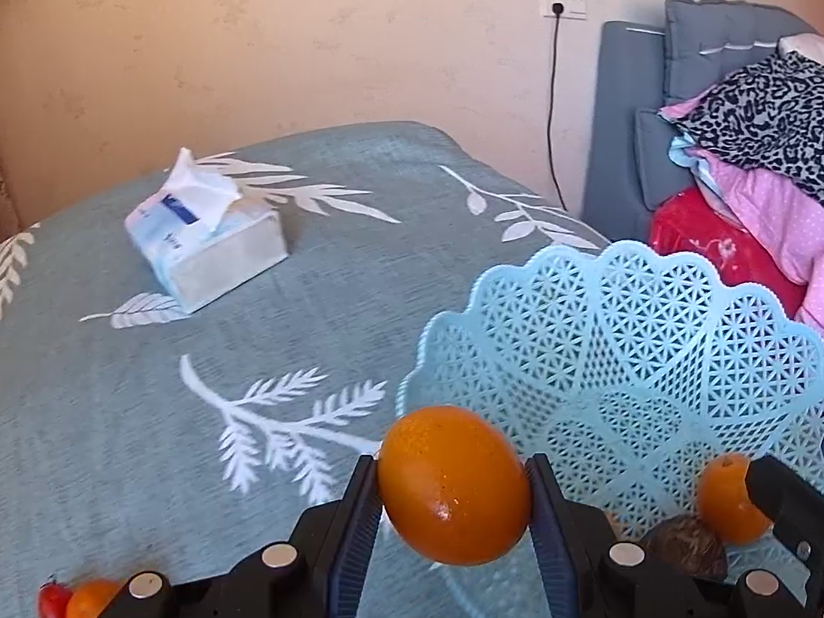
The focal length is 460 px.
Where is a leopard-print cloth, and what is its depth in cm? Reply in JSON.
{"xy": [789, 116], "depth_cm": 94.6}
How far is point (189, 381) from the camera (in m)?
0.241
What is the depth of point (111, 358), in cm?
24.8
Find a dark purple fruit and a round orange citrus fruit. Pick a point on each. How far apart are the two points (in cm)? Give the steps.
Dark purple fruit: at (684, 543), depth ≈ 15.3 cm
Round orange citrus fruit: at (451, 475), depth ≈ 10.3 cm
Offset in the image plane ≈ 10.2 cm
Depth offset = 15.3 - 10.3 = 5.0 cm
Total distance = √(offset in the image plane² + depth offset²) = √(10.2² + 5.0²) = 11.4 cm
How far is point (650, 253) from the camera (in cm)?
23.1
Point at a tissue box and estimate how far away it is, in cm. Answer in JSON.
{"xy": [196, 261], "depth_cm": 26.9}
